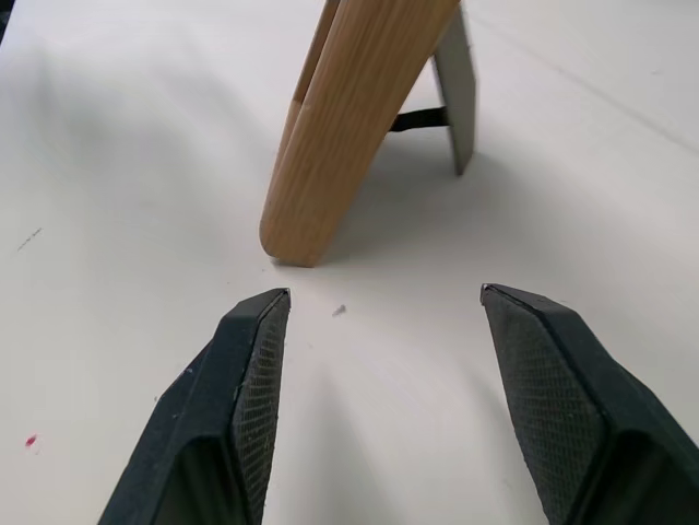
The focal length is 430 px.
Q: how far is it the surface at 468,166 to the surface at 341,490
Tell me briefly.
A: Close to 16.8 cm.
Q: What's the distance to the surface at 566,454 from the camera position? Answer in a sentence.
A: I'd estimate 6.7 cm.
Q: I'd like the distance from the camera to the surface at 555,431. Answer in a sentence.
A: The camera is 7.0 cm from the surface at 555,431.
Q: What distance separates the surface at 341,490 from the camera? Tell me briefly.
A: Estimated at 12.6 cm.
Q: Please compare the surface at 359,342 and the surface at 468,166 and say which is nearer to the camera. Tell me briefly.
A: Should be the surface at 359,342.
Q: Say how far the surface at 359,342 is from the surface at 555,431. Tell me briefly.
A: About 9.7 cm.
Q: Range to the surface at 301,221? Tell me briefly.
A: Maybe 17.2 cm.
